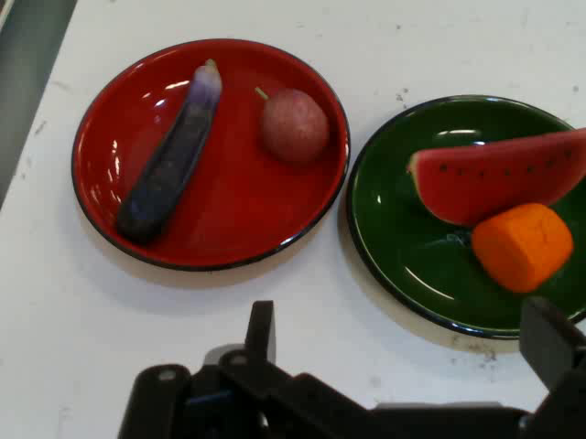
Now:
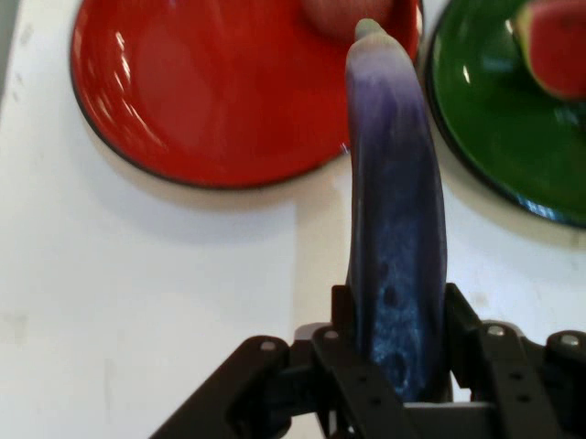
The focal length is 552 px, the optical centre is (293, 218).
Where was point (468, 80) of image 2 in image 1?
[380, 203]
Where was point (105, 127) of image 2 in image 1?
[92, 210]
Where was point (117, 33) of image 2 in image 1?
[113, 139]
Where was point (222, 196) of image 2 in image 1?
[178, 274]
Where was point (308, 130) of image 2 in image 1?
[255, 228]
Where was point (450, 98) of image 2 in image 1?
[365, 216]
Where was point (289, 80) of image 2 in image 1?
[246, 188]
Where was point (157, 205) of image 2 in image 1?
[123, 276]
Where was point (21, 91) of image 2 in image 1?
[28, 174]
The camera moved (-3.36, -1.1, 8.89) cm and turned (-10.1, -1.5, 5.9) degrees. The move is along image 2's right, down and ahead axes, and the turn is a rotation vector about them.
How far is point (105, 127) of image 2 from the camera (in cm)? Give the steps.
Same point in image 1: (92, 210)
Lens distortion: small
Without the rotation = (92, 210) rotated by (10.1, 1.5, -5.9) degrees = (101, 132)
Shift in y = 132 - 127 = 5 px, too small to triangulate
Estimated depth ≈ 36.8 cm
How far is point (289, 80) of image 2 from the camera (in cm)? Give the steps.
Same point in image 1: (246, 188)
Lens distortion: small
Without the rotation = (246, 188) rotated by (10.1, 1.5, -5.9) degrees = (252, 93)
Shift in x = 252 - 289 = -37 px
Pixels from centre = 252 - 293 = -41 px
Depth = (focal length × move right - pixels from centre × move ahead) / shift = (552 × (-3.36) - (-41) × 8.89) / (-37) = (-1854.72 - (-364.49)) / (-37) = -1490.23 / (-37) = 40.3 cm
